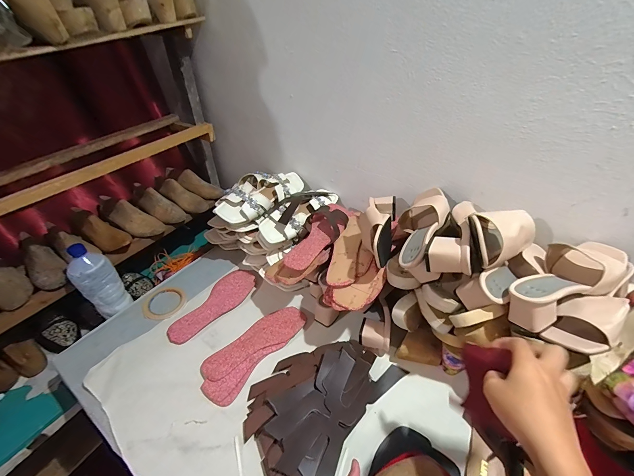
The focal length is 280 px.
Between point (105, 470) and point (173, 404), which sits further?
point (105, 470)

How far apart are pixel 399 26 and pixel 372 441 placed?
2.480 feet

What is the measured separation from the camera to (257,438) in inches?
19.78

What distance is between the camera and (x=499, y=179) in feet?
1.852

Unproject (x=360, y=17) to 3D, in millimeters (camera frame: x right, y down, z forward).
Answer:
(86, -436, 564)

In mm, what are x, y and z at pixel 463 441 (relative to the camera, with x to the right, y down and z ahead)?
(258, 358, 500)

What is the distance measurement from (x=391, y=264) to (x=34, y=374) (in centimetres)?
95.1

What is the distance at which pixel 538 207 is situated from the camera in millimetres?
550

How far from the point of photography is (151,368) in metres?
0.602

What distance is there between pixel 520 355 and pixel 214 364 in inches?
21.21

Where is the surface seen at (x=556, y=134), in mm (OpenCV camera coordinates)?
(399, -173, 474)

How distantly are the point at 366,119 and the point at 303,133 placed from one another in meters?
0.198

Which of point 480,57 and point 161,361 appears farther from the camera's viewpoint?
point 161,361

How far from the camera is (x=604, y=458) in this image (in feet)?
1.422

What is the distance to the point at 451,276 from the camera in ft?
1.851

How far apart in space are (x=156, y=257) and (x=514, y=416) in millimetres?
1071

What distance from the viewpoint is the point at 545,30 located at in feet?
1.361

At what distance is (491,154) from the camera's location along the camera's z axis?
542 mm

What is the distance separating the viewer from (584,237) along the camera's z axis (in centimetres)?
52.0

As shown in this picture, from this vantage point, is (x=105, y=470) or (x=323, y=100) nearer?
(x=323, y=100)

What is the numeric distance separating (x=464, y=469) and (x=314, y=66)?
2.792 ft

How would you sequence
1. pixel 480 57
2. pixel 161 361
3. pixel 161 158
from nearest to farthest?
1. pixel 480 57
2. pixel 161 361
3. pixel 161 158

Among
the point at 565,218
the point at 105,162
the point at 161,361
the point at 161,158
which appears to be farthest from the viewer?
the point at 161,158
